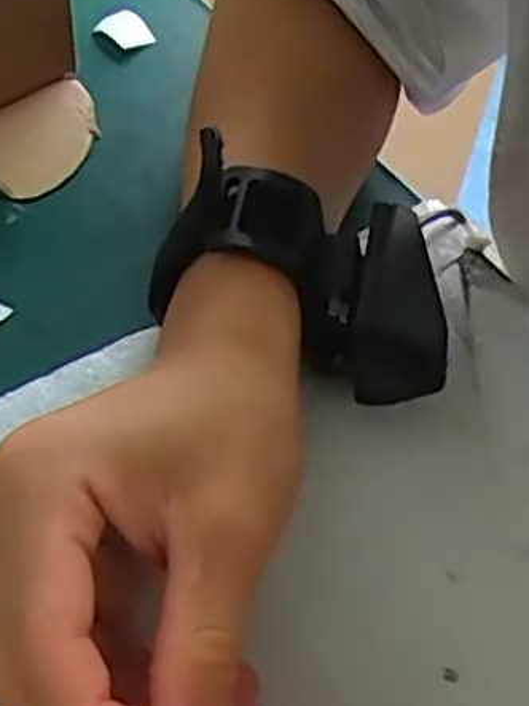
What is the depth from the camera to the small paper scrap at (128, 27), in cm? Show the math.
Edges: (105, 17), (153, 44)
Physical size across the view ≈ 2.6 cm
Apparent size = √((153 - 105)² + (44 - 17)²) = 55 px
Focal length ≈ 950 px
Depth = focal length × physical size / apparent size = 950 × 2.6 / 55 = 44.9 cm
